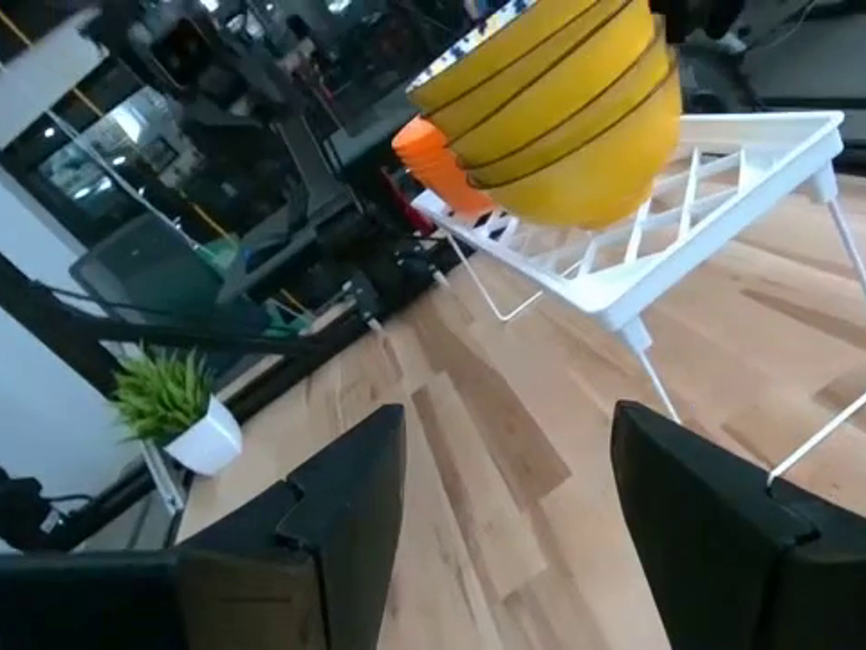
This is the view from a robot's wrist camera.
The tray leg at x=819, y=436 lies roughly 10.8 inches from the fingertips.
